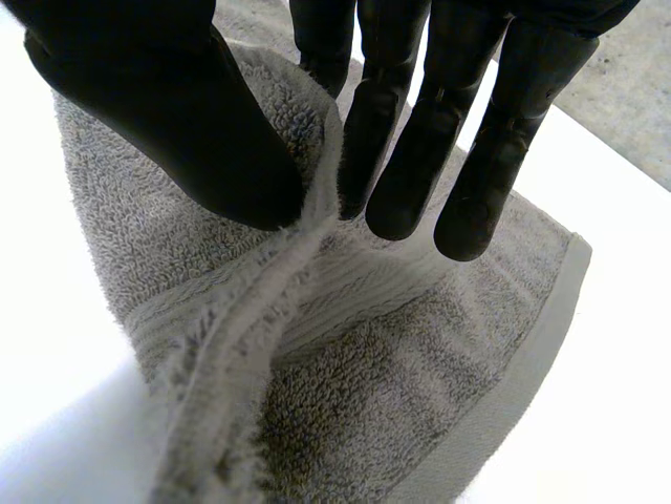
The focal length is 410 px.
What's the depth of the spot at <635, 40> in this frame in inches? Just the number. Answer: 20.4
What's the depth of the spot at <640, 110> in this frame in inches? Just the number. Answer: 21.2
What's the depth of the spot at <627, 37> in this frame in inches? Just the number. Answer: 20.5
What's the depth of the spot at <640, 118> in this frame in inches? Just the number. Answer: 21.3
